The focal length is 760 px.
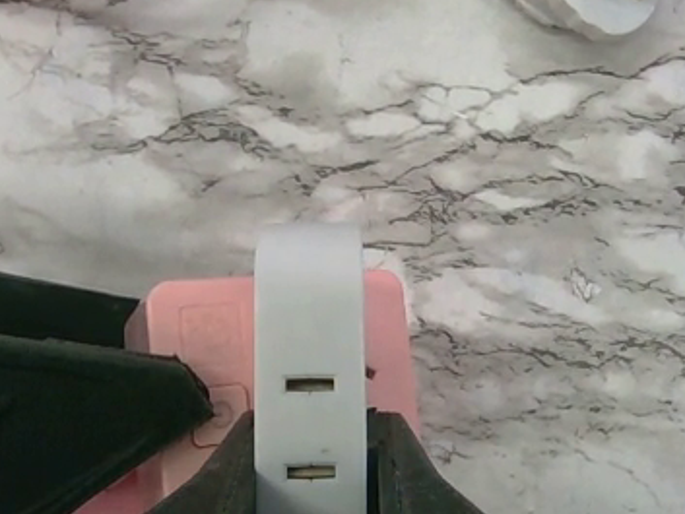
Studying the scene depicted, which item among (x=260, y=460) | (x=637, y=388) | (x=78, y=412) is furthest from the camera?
(x=637, y=388)

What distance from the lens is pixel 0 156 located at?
0.292m

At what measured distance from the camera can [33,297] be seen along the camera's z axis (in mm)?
203

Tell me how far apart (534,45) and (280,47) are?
0.087 m

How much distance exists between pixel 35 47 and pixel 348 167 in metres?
0.131

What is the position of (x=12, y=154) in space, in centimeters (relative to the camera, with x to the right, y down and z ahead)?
(-12.3, -3.8, 29.1)

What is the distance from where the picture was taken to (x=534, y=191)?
9.78 inches

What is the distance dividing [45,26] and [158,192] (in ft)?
0.268

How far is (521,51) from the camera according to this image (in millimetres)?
257

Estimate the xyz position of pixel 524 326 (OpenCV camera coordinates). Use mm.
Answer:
(58, 23, 241)

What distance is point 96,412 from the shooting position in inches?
5.59

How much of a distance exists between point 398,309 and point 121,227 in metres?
0.148

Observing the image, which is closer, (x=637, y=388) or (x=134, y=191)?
(x=637, y=388)

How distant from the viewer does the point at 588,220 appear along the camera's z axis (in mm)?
243

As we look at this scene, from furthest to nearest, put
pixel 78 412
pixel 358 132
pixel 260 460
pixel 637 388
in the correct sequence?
pixel 358 132, pixel 637 388, pixel 78 412, pixel 260 460

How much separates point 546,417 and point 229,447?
14.2cm

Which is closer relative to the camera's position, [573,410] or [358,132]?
[573,410]

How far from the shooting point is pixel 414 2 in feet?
0.880

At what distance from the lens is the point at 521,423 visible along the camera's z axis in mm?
236

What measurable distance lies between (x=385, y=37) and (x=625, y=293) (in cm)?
11.8

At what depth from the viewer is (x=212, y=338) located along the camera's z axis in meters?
0.160

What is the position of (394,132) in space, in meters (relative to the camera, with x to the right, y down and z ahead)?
(0.018, -0.041, 0.262)
